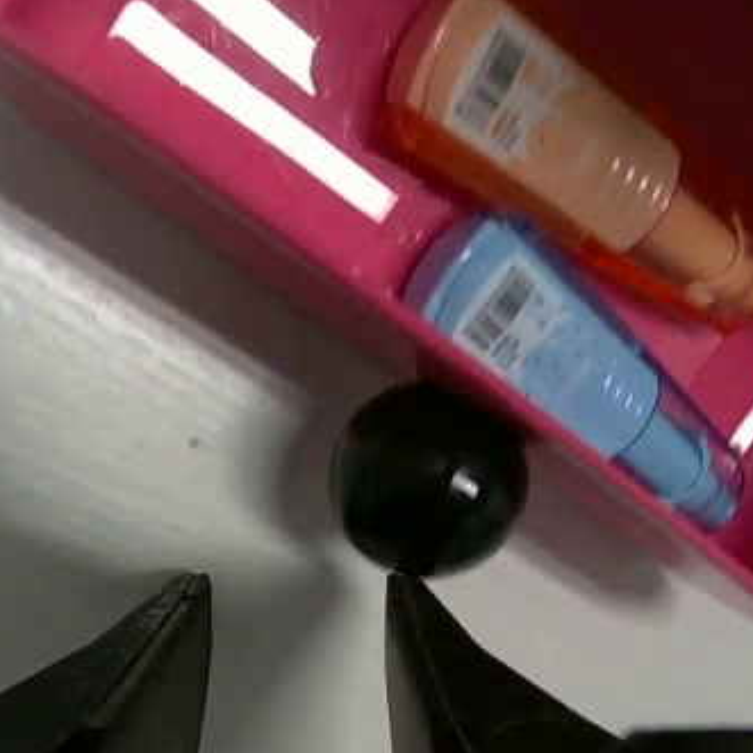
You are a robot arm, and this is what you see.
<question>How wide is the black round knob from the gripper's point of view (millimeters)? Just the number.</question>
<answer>30</answer>
